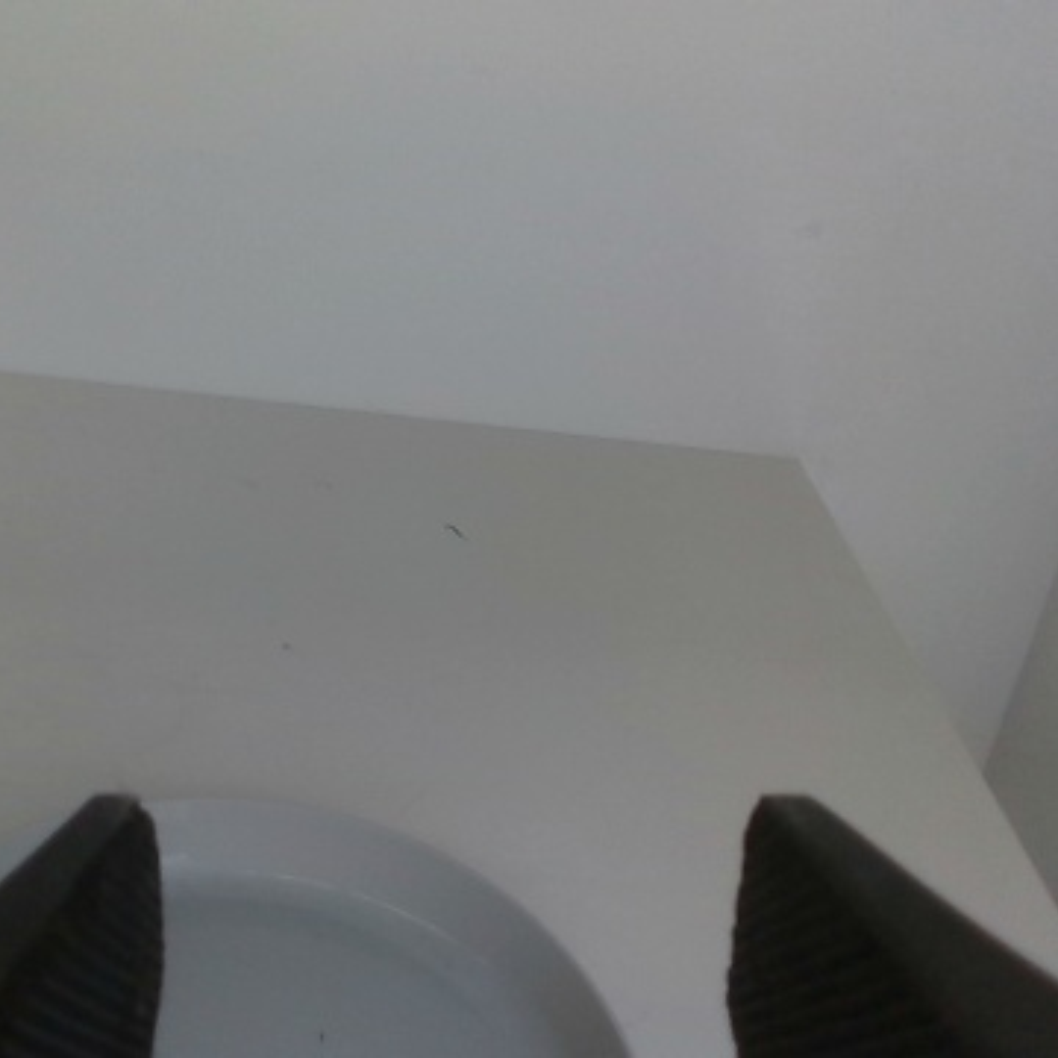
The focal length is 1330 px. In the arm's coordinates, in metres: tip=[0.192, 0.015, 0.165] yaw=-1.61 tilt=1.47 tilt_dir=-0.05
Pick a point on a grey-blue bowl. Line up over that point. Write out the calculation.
Grey-blue bowl: at (327, 941)
Where the gripper would land: below the picture
Error right in the picture ~ -0.005 m
Error up in the picture ~ 0.161 m
Picture right, in the arm's axes = (cos(yaw), sin(yaw)) = (cos(-1.61), sin(-1.61)) = (-0.039, -0.999)
Picture up, in the arm's axes = (-sin(yaw), cos(yaw)) = (0.999, -0.039)
Move = error right * picture right + error up * picture up = -0.005 * (-0.039, -0.999) + 0.161 * (0.999, -0.039) = (0.161, -0.001) m
Target = tip + move = (0.192, 0.015) + (0.161, -0.001) = (0.353, 0.014) m
Length of the move = sqrt(0.161**2 + (-0.001)**2) = 0.161 m
Lined up already (within 0.02 m)? 0.161 >= 0.02, so no
